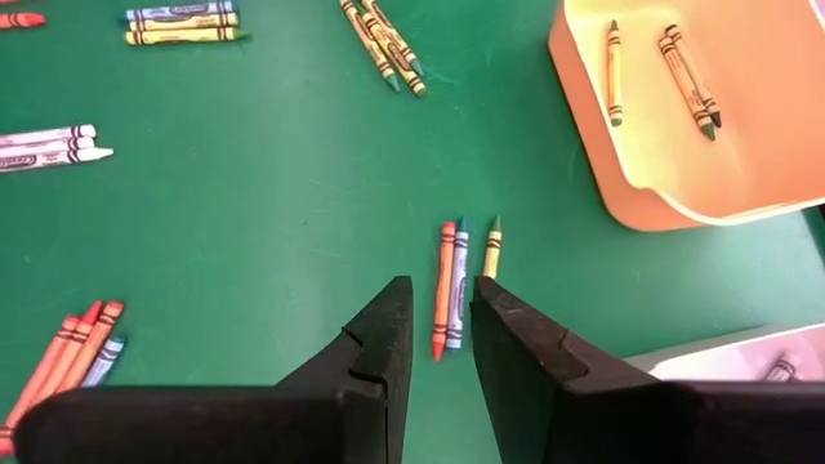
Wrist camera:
Operator: If the orange crayon located at (447, 230) tows the white crayon located at (75, 130) behind it, which way is the pair heading in the image, left or right?
Robot: right
Operator: Slicing the image top to bottom at a point between the orange crayon located at (447, 230) and the yellow paper-wrapped crayon located at (698, 108), would the orange crayon located at (447, 230) be in the right or left half?
Robot: left
Operator: A curtain drawn across the picture starting from the left side would cover which first, the white crayon located at (75, 130) or the yellow paper-wrapped crayon located at (698, 108)?
Robot: the white crayon
Operator: Reading the photo row by row from the bottom, which of the yellow paper-wrapped crayon located at (698, 108) or the orange crayon located at (447, 230) would you reach first?
Robot: the orange crayon
